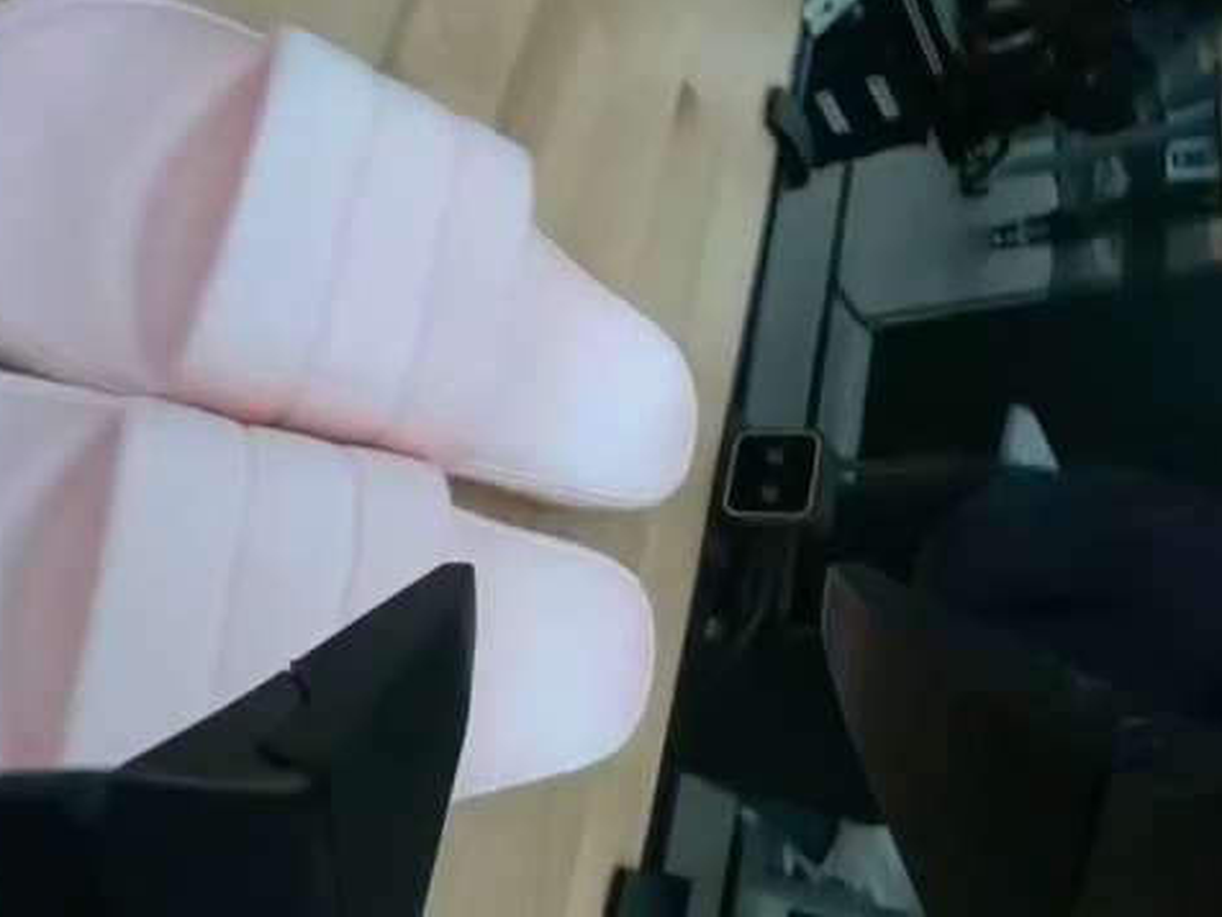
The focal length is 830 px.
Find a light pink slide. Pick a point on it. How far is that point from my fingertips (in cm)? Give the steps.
Where the fingertips would meet: pixel (660, 607), depth: about 11.0 cm
Light pink slide: pixel (198, 214), depth: about 17.9 cm
Ahead = object depth - fingertip depth = 17.9 - 11.0 = 6.9 cm
Right of the fingertips: about -9.4 cm
Down from the fingertips: about -7.3 cm
Total distance = sqrt(ahead^2 + right^2 + down^2) = sqrt(6.9^2 + (-9.4)^2 + (-7.3)^2) = 13.8 cm
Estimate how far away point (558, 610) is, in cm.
27.3
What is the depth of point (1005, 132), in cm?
71.1
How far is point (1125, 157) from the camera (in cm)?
337.5
